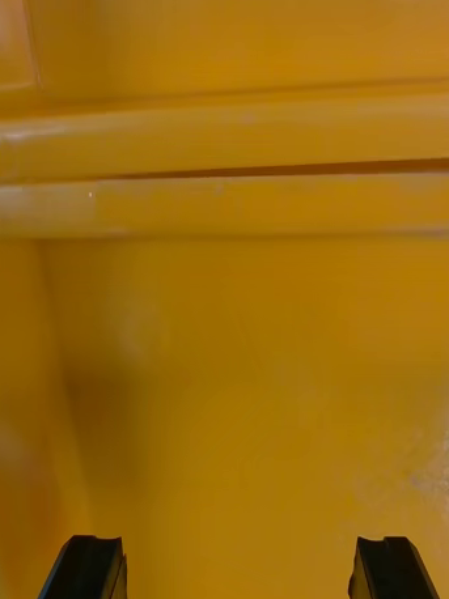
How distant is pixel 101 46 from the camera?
18.2 centimetres

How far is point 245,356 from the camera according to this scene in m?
0.220

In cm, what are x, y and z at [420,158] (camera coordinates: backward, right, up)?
(-12.4, 4.8, 3.4)

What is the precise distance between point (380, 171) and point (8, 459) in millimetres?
163

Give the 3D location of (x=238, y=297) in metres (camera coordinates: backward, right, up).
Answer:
(-0.211, 0.006, 0.001)

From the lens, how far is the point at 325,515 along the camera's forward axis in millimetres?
245

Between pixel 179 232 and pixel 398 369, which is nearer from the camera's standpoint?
pixel 179 232

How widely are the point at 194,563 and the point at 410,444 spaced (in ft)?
0.417

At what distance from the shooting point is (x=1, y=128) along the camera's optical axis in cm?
13.0

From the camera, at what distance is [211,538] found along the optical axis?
0.844 feet

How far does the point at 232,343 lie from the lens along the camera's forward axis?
0.218 meters

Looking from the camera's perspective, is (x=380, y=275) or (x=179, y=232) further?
(x=380, y=275)

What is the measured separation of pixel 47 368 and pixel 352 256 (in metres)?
0.135

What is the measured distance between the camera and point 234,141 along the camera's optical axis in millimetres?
126

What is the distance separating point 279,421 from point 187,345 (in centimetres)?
5.4

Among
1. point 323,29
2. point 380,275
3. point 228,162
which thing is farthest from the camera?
point 380,275

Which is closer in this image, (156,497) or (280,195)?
(280,195)

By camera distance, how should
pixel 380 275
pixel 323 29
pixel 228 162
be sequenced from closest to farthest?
pixel 228 162 < pixel 323 29 < pixel 380 275

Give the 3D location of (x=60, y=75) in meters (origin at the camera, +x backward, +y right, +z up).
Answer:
(-0.187, -0.059, 0.081)

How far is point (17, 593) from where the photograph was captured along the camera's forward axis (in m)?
0.197

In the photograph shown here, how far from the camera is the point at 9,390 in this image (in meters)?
0.194

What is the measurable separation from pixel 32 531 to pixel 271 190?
171mm

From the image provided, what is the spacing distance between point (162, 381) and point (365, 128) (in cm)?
14.4
